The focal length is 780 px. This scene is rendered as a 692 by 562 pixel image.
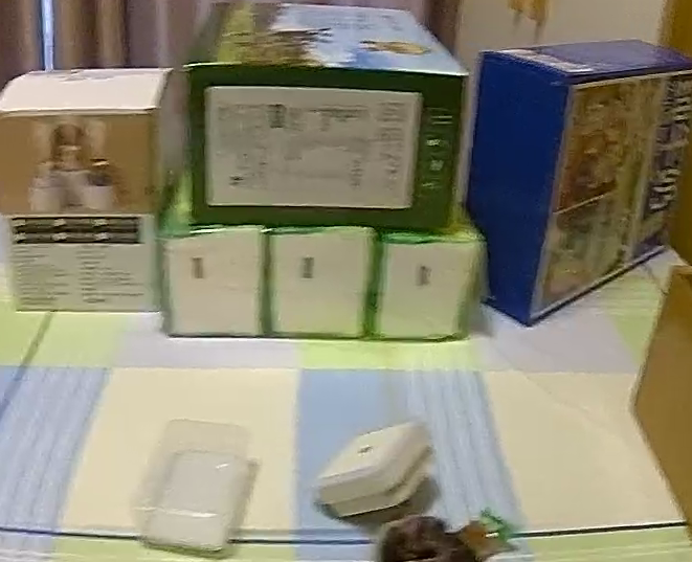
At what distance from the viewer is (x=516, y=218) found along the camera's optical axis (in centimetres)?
65.6

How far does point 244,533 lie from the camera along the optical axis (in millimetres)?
452

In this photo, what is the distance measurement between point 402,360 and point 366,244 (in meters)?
0.099

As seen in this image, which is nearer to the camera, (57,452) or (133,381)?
(57,452)

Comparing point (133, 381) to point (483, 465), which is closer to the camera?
point (483, 465)

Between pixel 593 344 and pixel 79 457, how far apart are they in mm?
439

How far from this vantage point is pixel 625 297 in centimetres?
74.7

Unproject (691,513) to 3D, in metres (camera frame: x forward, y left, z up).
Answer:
(0.473, -0.235, -0.150)

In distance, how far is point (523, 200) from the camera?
25.36 inches

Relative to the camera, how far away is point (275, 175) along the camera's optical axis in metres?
0.577

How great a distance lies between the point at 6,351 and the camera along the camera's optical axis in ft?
1.934

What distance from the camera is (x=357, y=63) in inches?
21.71

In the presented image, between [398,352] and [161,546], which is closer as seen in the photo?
[161,546]

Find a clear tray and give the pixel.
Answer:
(196, 497)

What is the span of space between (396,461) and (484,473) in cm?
10.1

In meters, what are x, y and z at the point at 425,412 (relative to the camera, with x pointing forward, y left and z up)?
(0.568, -0.059, -0.096)

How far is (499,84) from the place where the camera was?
0.623m

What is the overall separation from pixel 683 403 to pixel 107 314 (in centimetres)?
46.3

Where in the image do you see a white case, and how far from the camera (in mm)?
[375,468], 436 mm
